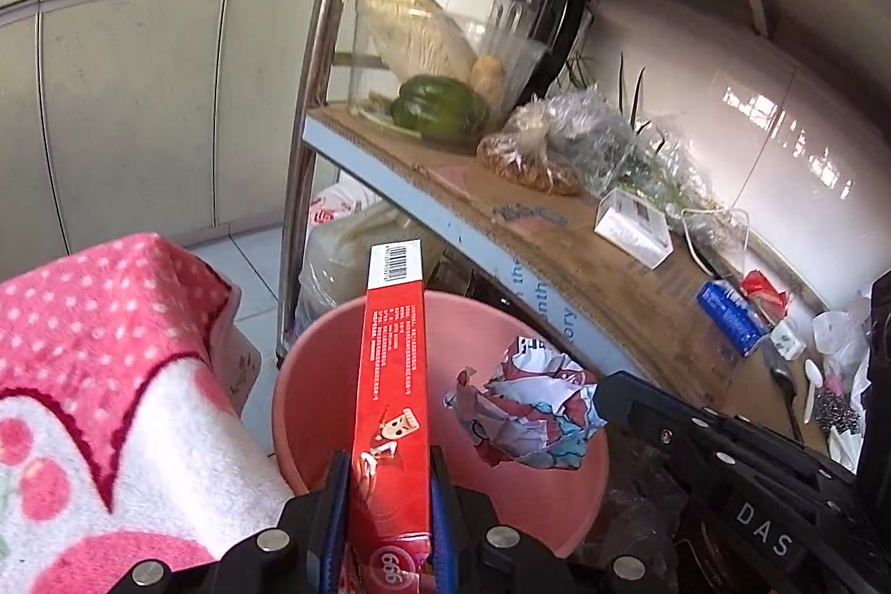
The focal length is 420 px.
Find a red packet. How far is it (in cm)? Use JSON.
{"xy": [389, 506], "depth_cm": 10.4}
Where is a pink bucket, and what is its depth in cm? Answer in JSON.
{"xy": [554, 506], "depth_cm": 25.5}
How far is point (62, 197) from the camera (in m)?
0.644
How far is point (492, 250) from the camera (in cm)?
32.4
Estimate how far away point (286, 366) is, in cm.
24.7
